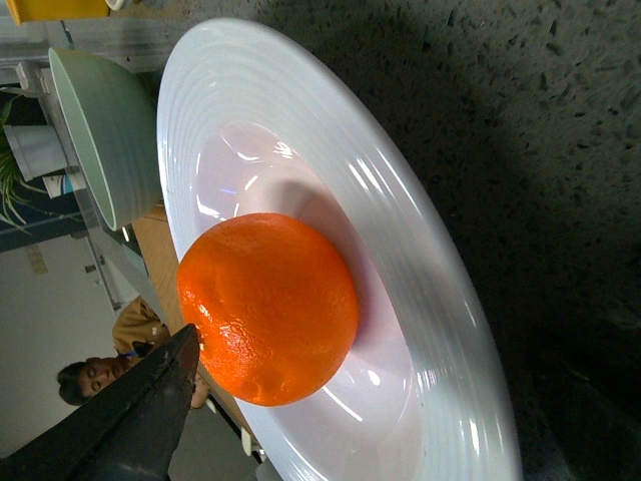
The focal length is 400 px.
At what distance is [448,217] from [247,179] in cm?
10.0

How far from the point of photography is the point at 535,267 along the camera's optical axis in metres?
0.095

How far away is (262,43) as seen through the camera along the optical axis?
3.85 inches

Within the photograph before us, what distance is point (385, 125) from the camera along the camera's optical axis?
0.397ft

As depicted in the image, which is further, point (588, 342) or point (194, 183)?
point (194, 183)

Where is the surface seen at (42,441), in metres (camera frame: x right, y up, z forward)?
(-0.044, -0.031, 0.062)

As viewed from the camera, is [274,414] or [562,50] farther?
[274,414]

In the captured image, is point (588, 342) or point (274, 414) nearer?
point (588, 342)

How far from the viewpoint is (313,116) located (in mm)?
92

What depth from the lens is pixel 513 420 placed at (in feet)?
0.240

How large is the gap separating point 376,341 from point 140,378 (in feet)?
0.310

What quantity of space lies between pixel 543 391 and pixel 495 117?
65mm

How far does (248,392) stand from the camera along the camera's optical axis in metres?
0.135

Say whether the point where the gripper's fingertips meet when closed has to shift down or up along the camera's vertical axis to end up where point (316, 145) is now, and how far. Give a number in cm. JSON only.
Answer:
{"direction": "up", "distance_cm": 4.6}

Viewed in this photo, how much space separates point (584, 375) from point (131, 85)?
293 millimetres

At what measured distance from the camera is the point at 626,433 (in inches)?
2.80

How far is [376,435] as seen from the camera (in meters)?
0.160

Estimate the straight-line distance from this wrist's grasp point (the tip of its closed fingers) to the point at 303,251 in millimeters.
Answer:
45

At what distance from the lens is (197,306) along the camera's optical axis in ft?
0.434

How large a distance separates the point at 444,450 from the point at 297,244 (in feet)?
0.251

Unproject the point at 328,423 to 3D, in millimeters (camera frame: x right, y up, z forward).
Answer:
(3, -83, 186)

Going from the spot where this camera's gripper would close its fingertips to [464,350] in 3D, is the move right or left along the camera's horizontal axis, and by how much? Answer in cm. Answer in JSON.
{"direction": "right", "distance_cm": 1.9}

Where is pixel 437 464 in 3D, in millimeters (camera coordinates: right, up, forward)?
(29, -55, 99)

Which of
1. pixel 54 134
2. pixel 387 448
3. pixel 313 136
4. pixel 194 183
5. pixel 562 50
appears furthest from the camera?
pixel 54 134

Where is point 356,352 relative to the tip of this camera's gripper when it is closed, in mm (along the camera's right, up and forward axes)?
(7, -22, 67)

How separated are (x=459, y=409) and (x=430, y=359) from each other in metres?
0.011

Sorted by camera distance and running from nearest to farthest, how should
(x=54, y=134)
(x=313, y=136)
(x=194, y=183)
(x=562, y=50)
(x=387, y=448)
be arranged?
(x=562, y=50), (x=313, y=136), (x=387, y=448), (x=194, y=183), (x=54, y=134)
